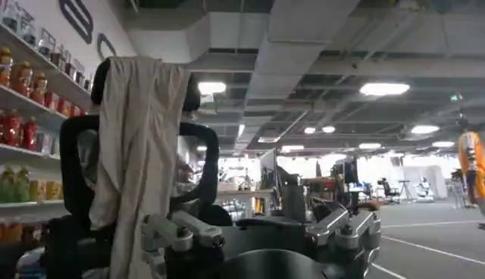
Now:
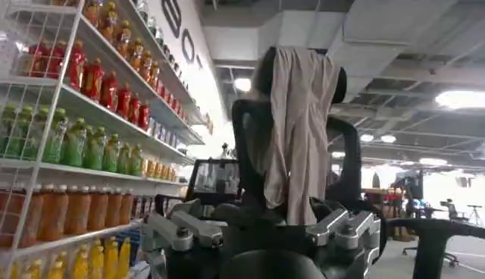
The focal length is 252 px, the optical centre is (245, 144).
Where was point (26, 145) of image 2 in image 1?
out of view
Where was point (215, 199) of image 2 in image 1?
hidden
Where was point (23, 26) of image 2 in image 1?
out of view
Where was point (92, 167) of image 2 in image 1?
out of view
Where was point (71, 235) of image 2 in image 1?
out of view
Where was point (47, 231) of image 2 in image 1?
out of view
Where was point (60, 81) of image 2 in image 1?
out of view
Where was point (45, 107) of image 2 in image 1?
out of view
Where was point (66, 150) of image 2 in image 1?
out of view
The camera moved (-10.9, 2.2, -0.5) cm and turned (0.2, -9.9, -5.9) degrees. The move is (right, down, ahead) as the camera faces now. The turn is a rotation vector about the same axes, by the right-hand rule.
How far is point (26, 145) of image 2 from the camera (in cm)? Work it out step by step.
Match in image 1: out of view, so can't triangulate
Estimated depth: about 55.6 cm
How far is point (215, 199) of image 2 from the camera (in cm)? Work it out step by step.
Match in image 1: hidden, so can't triangulate
Estimated depth: about 106.9 cm
